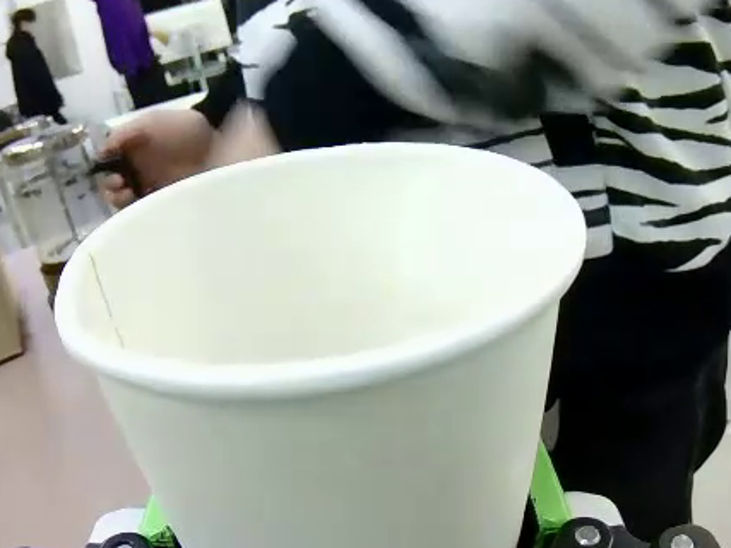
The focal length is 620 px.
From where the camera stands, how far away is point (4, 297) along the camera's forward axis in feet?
1.627

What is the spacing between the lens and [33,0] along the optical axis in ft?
17.304

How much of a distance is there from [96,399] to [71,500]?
0.108 metres

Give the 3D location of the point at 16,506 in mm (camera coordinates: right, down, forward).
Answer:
(-211, 142, 321)

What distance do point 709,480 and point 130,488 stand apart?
4.411ft

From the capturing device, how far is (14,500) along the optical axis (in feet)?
1.071

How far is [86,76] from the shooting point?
5741 mm

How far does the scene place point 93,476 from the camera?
342 mm

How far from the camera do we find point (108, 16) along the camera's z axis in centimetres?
370.9

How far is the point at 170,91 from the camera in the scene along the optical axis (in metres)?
4.545

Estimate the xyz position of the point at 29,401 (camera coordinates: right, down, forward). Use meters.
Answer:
(-0.259, 0.099, 0.429)

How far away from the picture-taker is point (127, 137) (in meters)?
0.441
